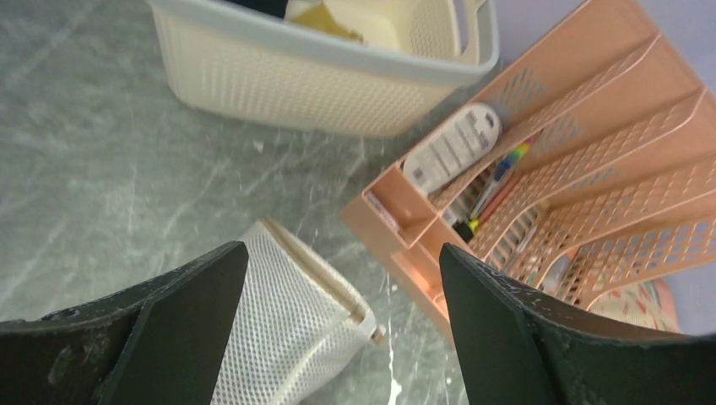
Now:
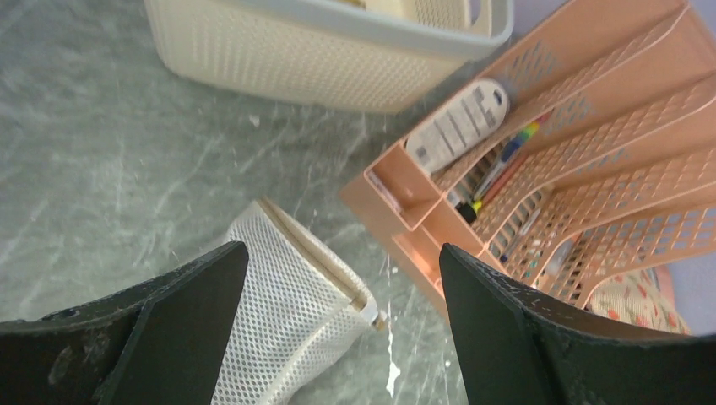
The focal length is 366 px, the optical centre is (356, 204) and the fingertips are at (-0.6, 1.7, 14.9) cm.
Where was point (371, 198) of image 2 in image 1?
[369, 218]
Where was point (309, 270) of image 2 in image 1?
[309, 284]
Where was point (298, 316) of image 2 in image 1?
[299, 329]
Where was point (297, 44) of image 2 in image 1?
[298, 75]
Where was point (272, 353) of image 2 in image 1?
[274, 366]
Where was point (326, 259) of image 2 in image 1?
[325, 273]
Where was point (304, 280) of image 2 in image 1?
[305, 294]
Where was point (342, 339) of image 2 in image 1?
[342, 352]
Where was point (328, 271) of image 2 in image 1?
[328, 285]
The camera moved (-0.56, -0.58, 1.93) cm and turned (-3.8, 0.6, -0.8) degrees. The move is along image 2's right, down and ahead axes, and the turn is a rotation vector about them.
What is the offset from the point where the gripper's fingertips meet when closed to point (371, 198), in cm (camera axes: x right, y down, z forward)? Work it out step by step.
Same point in image 1: (369, 218)
Lens distortion: small
Corrected for the turn = (369, 218) rotated by (3.8, -0.6, 0.8) degrees = (365, 194)
Disparity in x = 365 - 371 = -6 px, too small to triangulate
Estimated depth ≈ 41.5 cm
Right of the camera = (x - centre x) * depth / focal length = (371 - 356) * 41.5 / 366 = 1.7 cm
Down from the camera = (y - centre y) * depth / focal length = (198 - 204) * 41.5 / 366 = -0.7 cm
Offset = (right, down, depth) - fingertips = (1.7, -0.7, 41.5) - (-0.6, 1.7, 14.9) = (2.3, -2.4, 26.6) cm
Between the fingers? no
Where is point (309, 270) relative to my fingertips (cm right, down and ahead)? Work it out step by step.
Same point in image 1: (309, 284)
Lens distortion: small, but the point shifts too little to triangulate reliably
Estimated depth ≈ 28.7 cm
Right of the camera = (x - centre x) * depth / focal length = (309 - 356) * 28.7 / 366 = -3.7 cm
Down from the camera = (y - centre y) * depth / focal length = (270 - 204) * 28.7 / 366 = 5.2 cm
Offset = (right, down, depth) - fingertips = (-3.7, 5.2, 28.7) - (-0.6, 1.7, 14.9) = (-3.1, 3.5, 13.8) cm
Between the fingers? no
